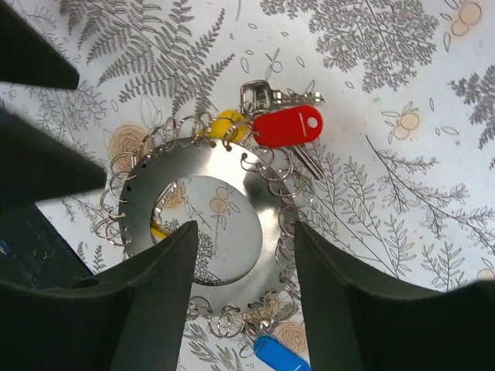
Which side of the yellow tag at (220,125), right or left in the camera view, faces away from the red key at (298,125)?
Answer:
Left
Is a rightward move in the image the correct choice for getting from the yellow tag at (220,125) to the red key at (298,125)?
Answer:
Yes
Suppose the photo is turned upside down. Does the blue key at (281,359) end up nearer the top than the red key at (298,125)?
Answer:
Yes
